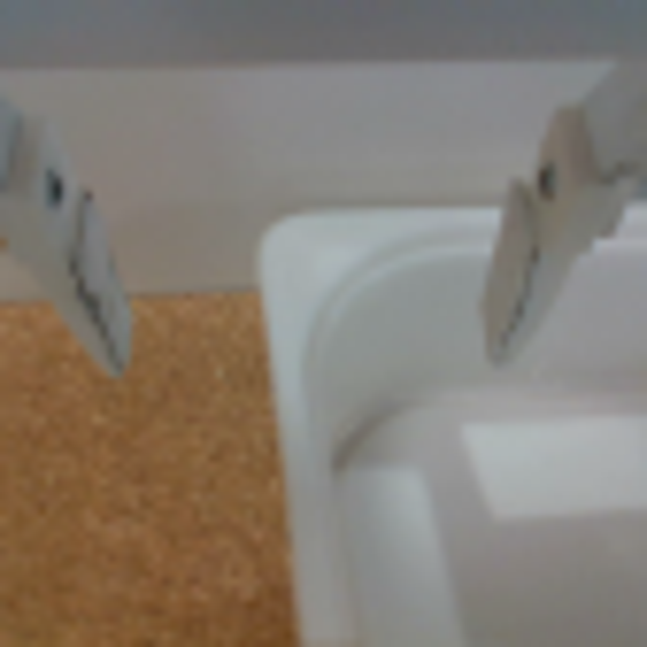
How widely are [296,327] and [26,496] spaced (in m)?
0.148

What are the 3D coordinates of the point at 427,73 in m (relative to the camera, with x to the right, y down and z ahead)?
(0.046, -0.122, 0.393)

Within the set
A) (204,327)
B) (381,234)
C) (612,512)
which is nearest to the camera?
(381,234)

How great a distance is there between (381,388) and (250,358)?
74mm

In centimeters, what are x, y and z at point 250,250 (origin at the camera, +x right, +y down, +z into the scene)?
(-4.4, -4.1, 44.4)

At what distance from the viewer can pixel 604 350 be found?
39.1 centimetres

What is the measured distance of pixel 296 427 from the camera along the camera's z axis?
262 millimetres

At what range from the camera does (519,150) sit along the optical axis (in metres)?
0.431

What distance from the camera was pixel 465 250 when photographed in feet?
1.102

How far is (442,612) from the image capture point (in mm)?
324

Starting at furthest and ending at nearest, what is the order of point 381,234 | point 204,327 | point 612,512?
point 204,327
point 612,512
point 381,234

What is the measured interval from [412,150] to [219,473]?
0.191 metres

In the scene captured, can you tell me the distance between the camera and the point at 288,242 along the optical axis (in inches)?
12.40

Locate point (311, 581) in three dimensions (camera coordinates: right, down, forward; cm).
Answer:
(-0.5, 7.2, 22.7)

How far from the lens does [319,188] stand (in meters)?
0.426

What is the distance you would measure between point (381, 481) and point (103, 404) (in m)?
0.134

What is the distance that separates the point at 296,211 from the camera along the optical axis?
1.420ft

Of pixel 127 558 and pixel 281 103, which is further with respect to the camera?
pixel 281 103

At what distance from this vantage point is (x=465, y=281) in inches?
13.56

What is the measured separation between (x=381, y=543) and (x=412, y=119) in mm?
207

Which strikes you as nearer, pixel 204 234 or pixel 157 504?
pixel 157 504
